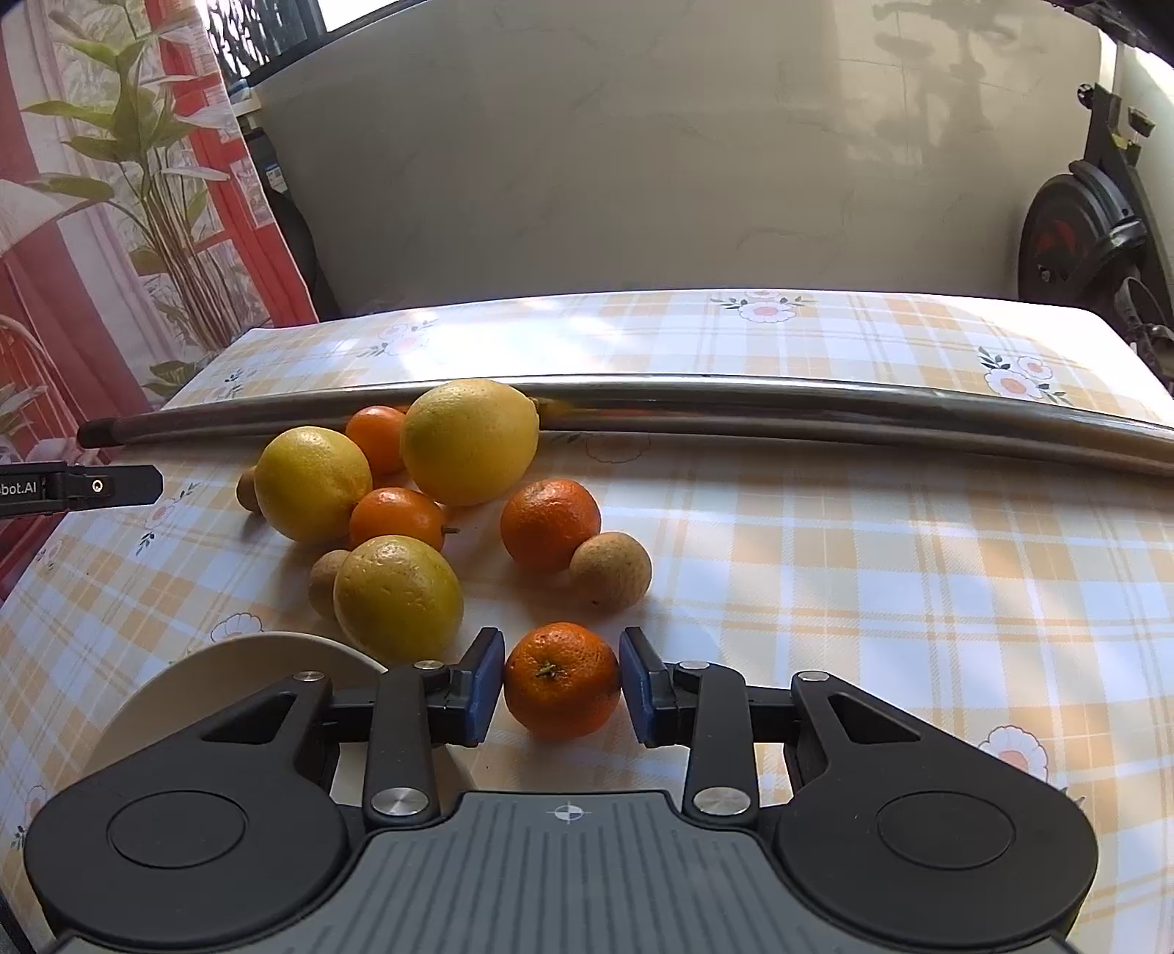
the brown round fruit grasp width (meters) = 0.028
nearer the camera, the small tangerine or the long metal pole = small tangerine
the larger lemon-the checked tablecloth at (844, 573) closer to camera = checked tablecloth
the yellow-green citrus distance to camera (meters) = 0.175
